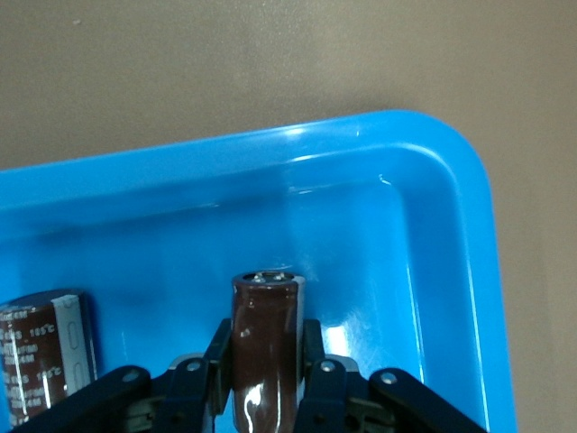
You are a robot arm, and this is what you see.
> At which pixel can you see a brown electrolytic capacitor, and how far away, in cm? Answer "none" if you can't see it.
(264, 316), 12.7 cm
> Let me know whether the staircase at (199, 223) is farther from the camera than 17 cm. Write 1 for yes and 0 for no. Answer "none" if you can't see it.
none
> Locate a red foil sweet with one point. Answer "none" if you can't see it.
none
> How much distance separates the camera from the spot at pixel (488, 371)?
13.6 cm.
